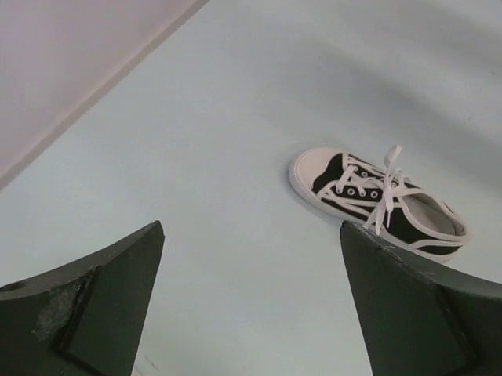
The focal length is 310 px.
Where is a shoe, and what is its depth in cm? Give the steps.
Pixel: (349, 188)
Edge pixels: (305, 152), (467, 228)
Apparent size = √((467 − 305)² + (228 − 152)²) = 179 px
Physical size ≈ 22.2 cm
Depth = focal length × physical size / apparent size = 310 × 22.2 / 179 = 38.4 cm
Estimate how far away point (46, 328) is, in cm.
6.7
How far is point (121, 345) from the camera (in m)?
0.10
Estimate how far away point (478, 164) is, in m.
0.46
